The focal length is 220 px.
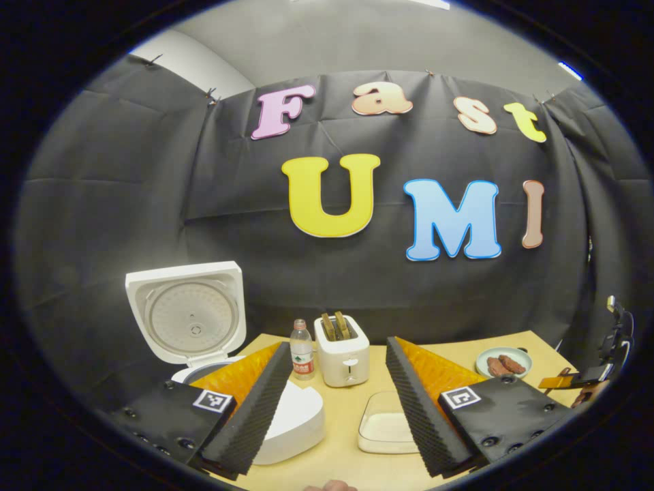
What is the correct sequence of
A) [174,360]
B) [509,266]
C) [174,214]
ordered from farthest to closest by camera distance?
[174,214] > [509,266] > [174,360]

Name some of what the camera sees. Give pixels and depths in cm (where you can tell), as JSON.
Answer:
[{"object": "table", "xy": [514, 344]}, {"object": "open cooker", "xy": [188, 318], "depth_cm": 37.3}, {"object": "toaster", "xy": [342, 351], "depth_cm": 50.7}]

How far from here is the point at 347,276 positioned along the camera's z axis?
2.573 ft

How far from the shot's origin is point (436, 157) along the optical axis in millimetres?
674

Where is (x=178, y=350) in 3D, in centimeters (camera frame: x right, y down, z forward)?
(-34.4, 26.6, 35.3)

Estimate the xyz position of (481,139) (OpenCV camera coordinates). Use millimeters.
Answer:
(610, -491, 608)

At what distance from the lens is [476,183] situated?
0.640 meters

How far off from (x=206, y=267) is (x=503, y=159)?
1064mm

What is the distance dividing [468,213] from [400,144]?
38.4 cm

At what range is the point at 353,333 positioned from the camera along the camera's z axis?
602 millimetres

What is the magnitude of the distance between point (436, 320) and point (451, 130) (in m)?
0.857

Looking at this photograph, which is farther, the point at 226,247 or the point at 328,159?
the point at 226,247

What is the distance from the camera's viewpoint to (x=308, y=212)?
78.2cm

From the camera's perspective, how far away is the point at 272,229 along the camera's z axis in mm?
815

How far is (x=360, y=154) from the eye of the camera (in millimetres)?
731

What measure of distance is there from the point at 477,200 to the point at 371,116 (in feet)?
1.793

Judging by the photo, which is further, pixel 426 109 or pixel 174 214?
pixel 174 214

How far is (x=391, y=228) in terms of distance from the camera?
738 mm
